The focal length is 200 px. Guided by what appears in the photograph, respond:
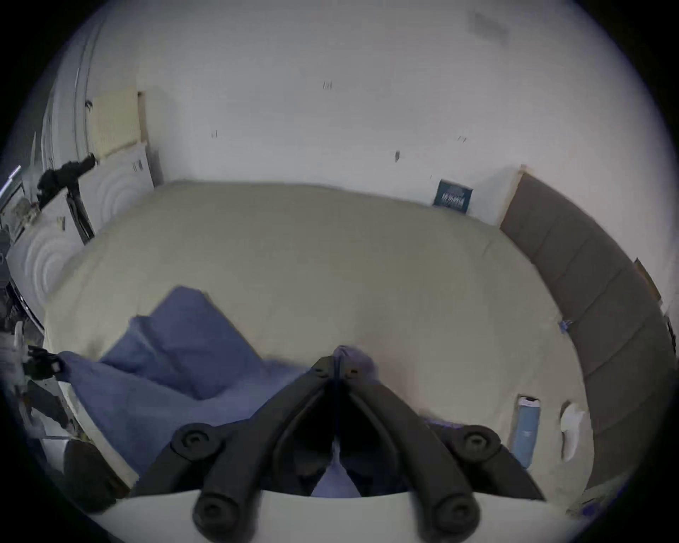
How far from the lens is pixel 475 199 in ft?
2.60

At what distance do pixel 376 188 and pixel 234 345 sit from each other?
2.813ft

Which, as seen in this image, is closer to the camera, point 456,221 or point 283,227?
point 283,227

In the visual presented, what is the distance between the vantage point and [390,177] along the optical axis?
0.84m

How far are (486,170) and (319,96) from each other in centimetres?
81.9

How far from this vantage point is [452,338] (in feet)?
1.09

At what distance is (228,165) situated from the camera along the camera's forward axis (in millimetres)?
931

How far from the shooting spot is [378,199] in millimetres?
840

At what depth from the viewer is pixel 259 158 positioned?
88.3cm

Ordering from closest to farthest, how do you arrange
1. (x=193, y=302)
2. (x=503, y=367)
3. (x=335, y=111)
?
(x=503, y=367)
(x=193, y=302)
(x=335, y=111)

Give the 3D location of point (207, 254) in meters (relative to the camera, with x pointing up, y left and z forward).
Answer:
(0.047, 0.362, 0.475)

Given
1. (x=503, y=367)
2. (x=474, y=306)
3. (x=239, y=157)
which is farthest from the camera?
(x=239, y=157)

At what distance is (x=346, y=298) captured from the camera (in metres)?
0.40

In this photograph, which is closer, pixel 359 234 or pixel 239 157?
pixel 359 234

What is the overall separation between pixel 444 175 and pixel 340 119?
525 mm

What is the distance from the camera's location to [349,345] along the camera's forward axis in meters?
0.32

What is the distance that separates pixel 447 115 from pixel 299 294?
90.4 centimetres

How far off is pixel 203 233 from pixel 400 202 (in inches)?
31.26

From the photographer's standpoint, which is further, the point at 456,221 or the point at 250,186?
the point at 250,186

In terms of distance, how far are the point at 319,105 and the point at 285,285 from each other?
0.80m

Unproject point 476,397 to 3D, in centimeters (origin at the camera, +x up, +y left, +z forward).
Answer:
(-21.2, -23.0, 24.3)

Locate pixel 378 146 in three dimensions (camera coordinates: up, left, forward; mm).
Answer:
(547, -171, 759)

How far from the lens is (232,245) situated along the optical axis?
514 millimetres
